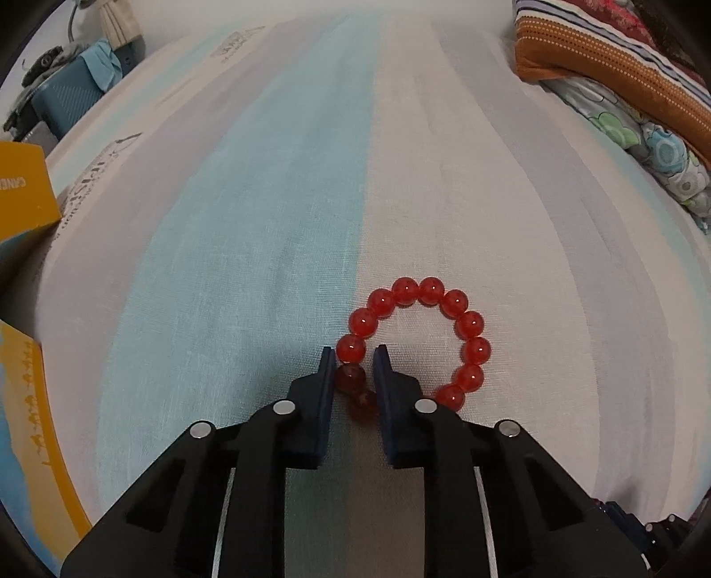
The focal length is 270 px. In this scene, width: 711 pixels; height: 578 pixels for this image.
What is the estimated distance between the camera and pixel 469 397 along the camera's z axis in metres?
0.11

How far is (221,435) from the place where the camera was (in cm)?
6.7

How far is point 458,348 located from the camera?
123mm

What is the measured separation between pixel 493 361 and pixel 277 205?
156mm

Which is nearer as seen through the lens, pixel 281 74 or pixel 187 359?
pixel 187 359

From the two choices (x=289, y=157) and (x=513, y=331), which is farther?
(x=289, y=157)

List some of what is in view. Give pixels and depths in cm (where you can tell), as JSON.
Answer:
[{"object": "folded orange striped blanket", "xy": [613, 58]}, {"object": "teal bag", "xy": [76, 98]}, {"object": "striped bed sheet", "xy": [276, 222], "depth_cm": 15.8}, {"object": "yellow box", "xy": [22, 191]}, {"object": "floral cloth", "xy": [658, 156]}, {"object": "red bead bracelet", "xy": [462, 320]}]

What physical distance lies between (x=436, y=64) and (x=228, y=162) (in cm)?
41.9

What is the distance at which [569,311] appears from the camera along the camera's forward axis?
0.432ft

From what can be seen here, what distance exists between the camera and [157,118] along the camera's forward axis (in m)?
0.27

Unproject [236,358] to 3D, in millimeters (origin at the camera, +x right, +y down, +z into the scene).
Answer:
(-56, 31, 119)

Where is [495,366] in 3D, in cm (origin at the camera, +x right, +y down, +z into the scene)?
(7.0, 3.6, 11.8)

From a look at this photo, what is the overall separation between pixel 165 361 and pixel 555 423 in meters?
0.21

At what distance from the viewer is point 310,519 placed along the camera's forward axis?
0.09 meters

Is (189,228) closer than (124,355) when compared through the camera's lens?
No

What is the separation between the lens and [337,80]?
0.28 meters

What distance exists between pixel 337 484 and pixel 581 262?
0.21 metres

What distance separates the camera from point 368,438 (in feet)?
0.34
